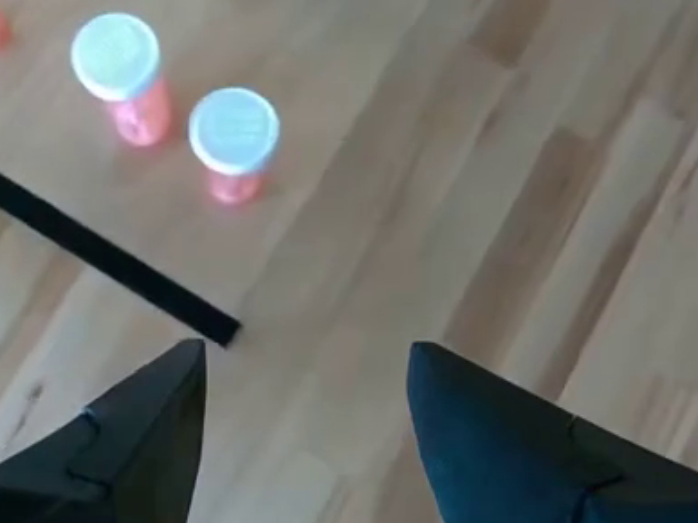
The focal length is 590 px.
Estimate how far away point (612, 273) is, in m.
0.389
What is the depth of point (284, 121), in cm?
24.0
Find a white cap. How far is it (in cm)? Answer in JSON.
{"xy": [235, 127], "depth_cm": 18.0}
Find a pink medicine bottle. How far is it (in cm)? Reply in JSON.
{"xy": [114, 53], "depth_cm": 18.1}
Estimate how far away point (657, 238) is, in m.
0.392
